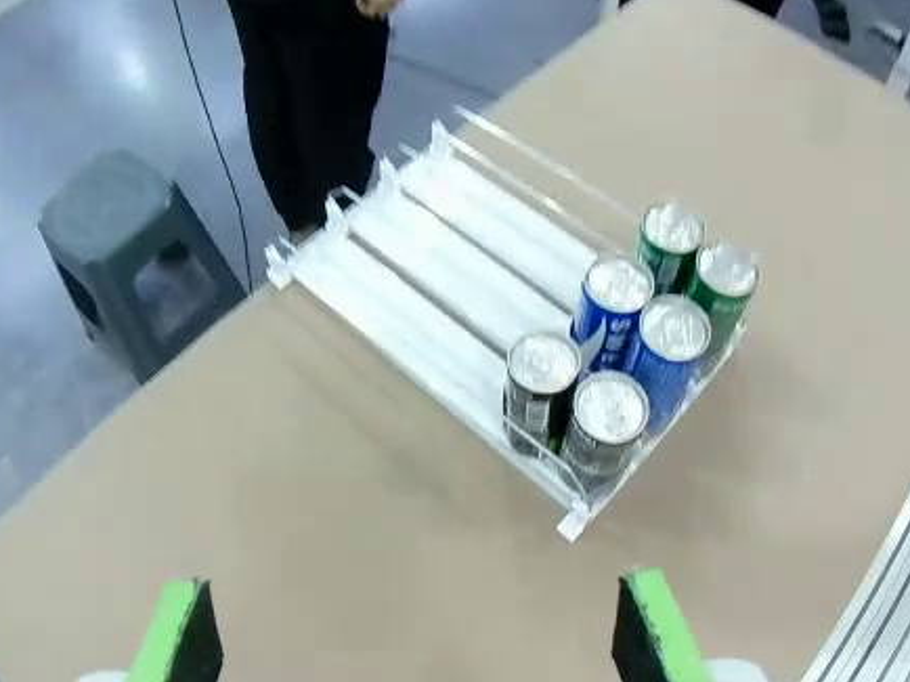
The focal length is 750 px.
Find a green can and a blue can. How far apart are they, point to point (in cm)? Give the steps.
Green can: pixel (669, 231), depth ~ 54.9 cm
Blue can: pixel (617, 284), depth ~ 52.8 cm
Gap in the image plane ~ 6.5 cm
Depth gap = 54.9 - 52.8 = 2.1 cm
Straight-line distance = sqrt(gap in the image plane**2 + depth gap**2) = sqrt(6.5**2 + 2.1**2) = 6.8 cm
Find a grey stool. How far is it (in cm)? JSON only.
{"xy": [118, 217], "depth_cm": 142.7}
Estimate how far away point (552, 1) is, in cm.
239.0
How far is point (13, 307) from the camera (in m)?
1.844
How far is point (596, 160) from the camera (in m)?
0.776
